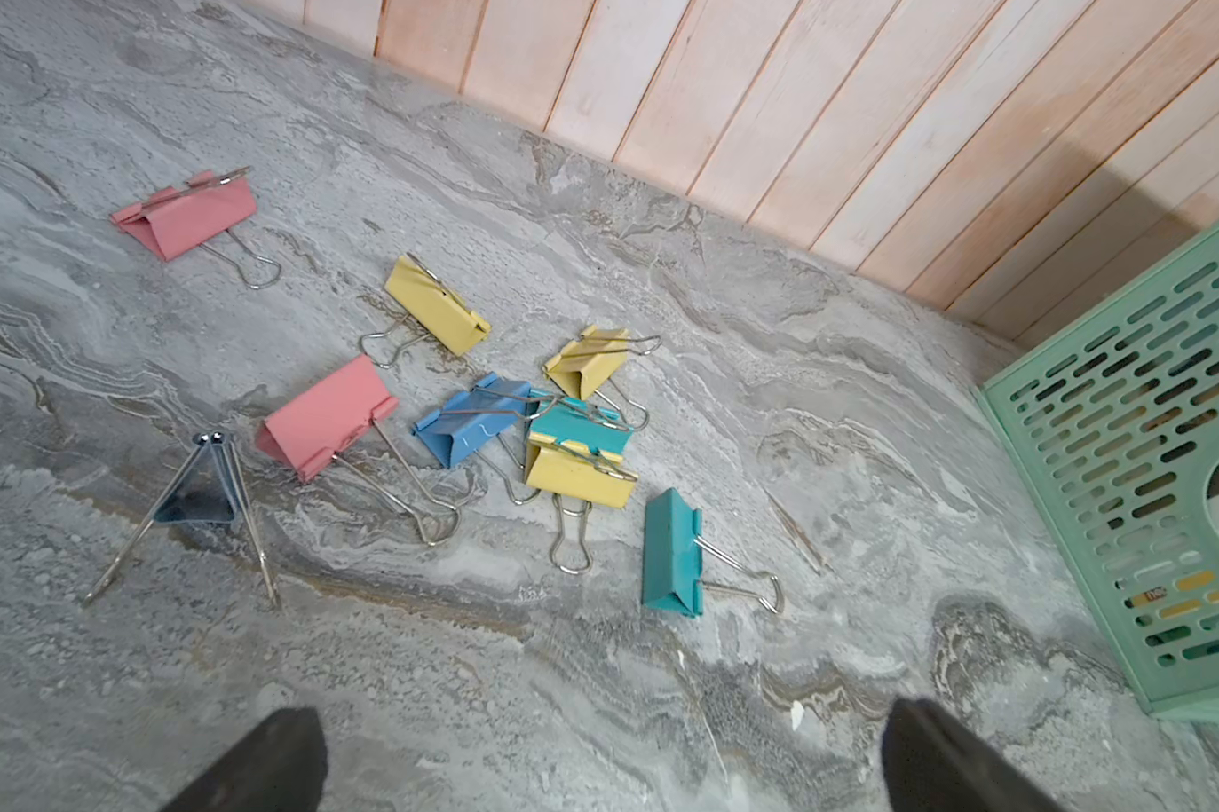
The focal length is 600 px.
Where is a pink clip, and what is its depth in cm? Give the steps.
Location: (348, 401)
Endpoints: (276, 459), (378, 375)
Size in pixels = sqrt((378 - 276)**2 + (459 - 375)**2) = 132 px
Actual size ~ 5.0 cm
Depth = focal length * actual size / size in pixels = 600 * 5.0 / 132 = 22.7 cm
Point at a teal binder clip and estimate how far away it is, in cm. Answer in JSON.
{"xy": [674, 541], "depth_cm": 27.1}
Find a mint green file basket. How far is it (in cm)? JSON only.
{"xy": [1124, 408], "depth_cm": 43.8}
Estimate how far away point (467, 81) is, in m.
0.46
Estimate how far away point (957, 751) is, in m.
0.08
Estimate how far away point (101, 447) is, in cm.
20.4
